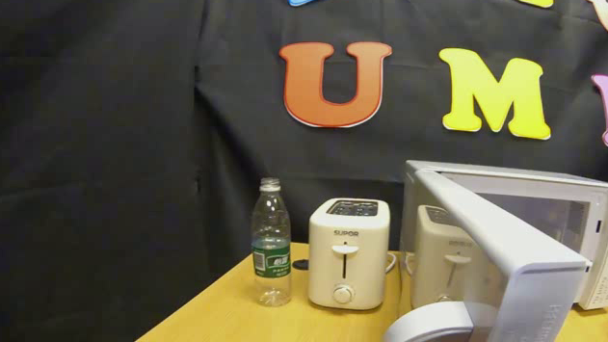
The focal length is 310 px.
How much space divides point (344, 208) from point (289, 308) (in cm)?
20.6

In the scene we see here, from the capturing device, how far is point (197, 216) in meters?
0.825

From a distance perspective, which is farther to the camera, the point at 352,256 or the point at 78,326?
the point at 78,326

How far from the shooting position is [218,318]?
0.388 meters

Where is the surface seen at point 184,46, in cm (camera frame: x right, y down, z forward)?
(-33.8, -40.9, 76.4)

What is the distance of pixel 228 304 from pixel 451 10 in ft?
3.382

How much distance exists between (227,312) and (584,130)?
41.68 inches

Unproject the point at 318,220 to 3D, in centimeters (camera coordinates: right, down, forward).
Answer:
(2.1, 8.0, 43.7)

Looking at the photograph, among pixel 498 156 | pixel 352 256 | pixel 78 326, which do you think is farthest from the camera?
pixel 498 156

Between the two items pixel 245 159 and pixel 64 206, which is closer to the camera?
pixel 64 206

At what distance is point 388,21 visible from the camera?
0.782 m

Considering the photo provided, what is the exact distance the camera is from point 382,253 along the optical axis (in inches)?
16.25

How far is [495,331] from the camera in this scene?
0.281 feet

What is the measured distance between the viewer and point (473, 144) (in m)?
0.740

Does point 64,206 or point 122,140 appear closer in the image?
point 64,206

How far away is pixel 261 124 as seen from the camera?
32.59 inches

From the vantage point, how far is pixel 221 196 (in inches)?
33.61

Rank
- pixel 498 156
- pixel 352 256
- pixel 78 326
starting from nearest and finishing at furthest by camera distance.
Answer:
pixel 352 256
pixel 78 326
pixel 498 156

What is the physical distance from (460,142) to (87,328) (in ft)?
3.646

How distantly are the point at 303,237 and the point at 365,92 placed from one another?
0.476 metres

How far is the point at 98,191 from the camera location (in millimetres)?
596

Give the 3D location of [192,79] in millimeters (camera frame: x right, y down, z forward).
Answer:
(-315, -301, 800)

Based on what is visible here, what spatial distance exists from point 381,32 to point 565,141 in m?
0.644
